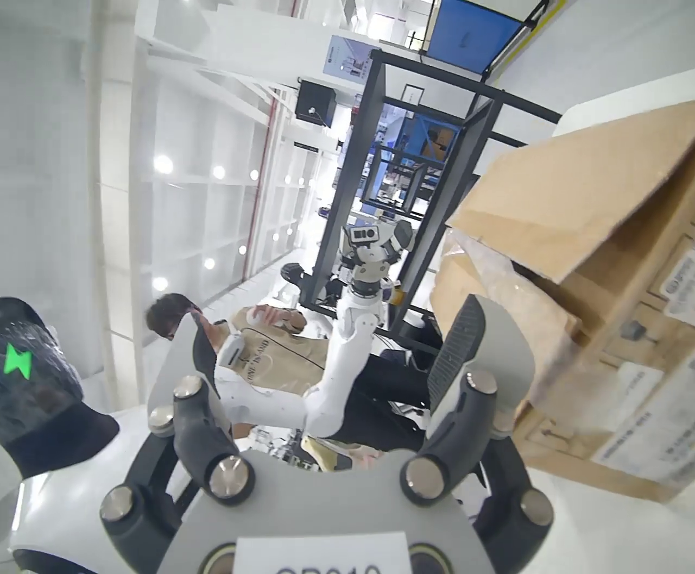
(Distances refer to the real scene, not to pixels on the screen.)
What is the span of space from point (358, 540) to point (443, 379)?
52mm

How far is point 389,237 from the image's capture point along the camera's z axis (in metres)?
0.49

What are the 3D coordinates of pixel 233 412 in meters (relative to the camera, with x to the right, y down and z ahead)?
(-0.243, 0.289, 0.609)

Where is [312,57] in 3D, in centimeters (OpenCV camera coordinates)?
(-28.1, -252.7, 273.2)

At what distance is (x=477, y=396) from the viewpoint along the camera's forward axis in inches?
2.71

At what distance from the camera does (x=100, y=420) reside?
0.41 metres

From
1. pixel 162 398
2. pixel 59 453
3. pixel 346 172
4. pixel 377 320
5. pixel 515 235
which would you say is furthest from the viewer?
pixel 346 172

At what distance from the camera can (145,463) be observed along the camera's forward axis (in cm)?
6.9

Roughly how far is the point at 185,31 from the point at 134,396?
15.417 ft

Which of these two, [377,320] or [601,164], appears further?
[377,320]

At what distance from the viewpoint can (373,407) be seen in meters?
0.94

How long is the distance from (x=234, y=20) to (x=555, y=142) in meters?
4.05

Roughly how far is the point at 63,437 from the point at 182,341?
0.47 m

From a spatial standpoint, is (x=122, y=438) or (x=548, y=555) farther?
(x=122, y=438)

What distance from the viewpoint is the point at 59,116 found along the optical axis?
2.44 m

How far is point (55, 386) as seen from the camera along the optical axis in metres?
0.37

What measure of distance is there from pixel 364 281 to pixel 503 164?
295mm

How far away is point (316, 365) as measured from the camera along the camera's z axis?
992 mm

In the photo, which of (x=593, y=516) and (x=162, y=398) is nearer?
(x=162, y=398)

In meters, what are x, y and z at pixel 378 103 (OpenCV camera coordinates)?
(0.125, -0.578, 0.796)

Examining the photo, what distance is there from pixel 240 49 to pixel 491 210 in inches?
152.71

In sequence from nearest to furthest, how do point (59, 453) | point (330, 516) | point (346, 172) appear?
1. point (330, 516)
2. point (59, 453)
3. point (346, 172)

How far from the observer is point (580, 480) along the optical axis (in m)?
0.17
